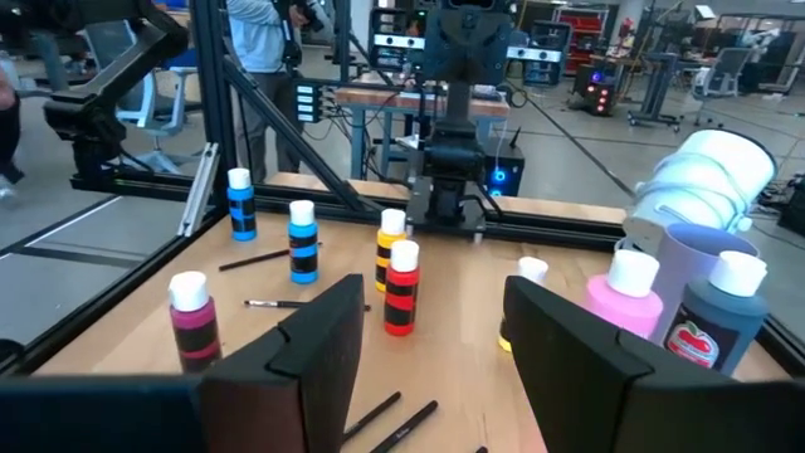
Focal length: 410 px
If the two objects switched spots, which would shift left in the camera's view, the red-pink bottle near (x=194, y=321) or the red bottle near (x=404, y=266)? the red bottle
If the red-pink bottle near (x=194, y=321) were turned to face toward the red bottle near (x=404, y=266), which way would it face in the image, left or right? right
